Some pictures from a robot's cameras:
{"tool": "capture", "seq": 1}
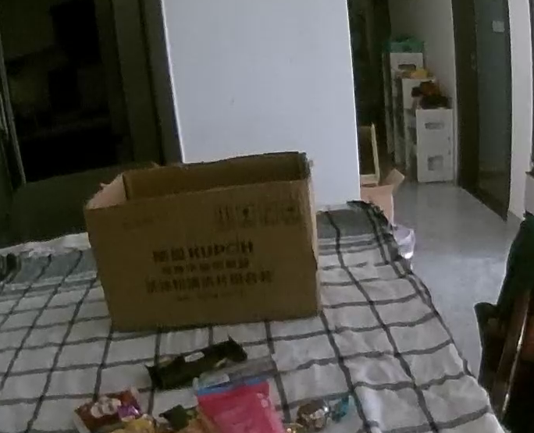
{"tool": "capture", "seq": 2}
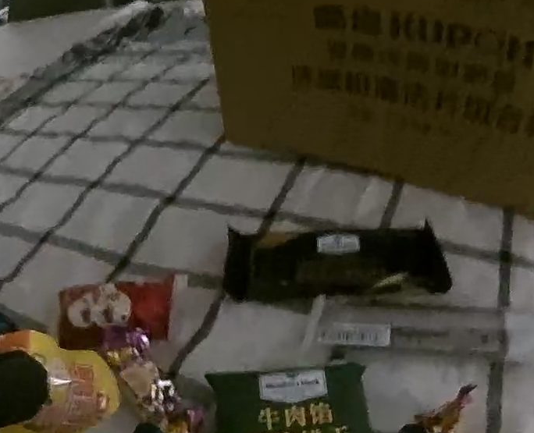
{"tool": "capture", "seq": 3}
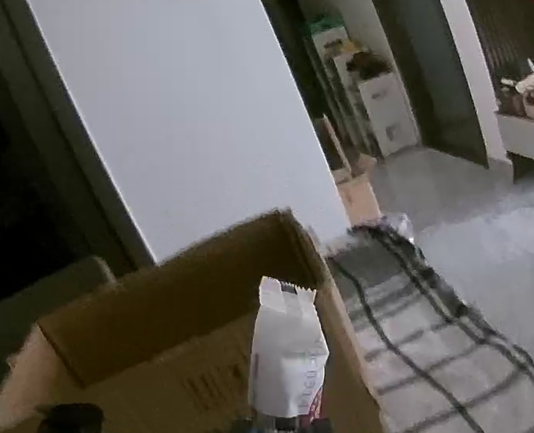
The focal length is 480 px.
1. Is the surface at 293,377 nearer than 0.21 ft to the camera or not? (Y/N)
N
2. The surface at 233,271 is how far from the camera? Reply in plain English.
The z-distance from the camera to the surface at 233,271 is 1.2 ft.
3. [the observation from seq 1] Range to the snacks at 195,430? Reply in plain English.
From the lens, the snacks at 195,430 are about 1.0 ft away.
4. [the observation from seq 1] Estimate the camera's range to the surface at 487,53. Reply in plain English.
From the lens, the surface at 487,53 is about 9.6 ft away.
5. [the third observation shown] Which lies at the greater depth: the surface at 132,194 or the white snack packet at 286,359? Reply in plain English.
Depth comparison of the surface at 132,194 and the white snack packet at 286,359: the farther is the surface at 132,194.
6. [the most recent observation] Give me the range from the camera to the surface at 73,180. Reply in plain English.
Judging by eye, the surface at 73,180 is 4.8 ft from the camera.
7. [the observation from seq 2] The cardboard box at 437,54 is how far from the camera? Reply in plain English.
Along the camera's viewing axis, the cardboard box at 437,54 is 0.6 ft out.
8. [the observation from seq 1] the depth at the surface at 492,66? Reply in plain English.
The surface at 492,66 lies at roughly 9.4 ft from the camera.
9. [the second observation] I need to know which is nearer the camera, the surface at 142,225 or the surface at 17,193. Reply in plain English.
Of the surface at 142,225 and the surface at 17,193, the shallower in depth is the surface at 142,225.
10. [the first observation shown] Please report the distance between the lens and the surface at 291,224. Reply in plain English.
Judging by eye, the surface at 291,224 is 1.5 ft from the camera.
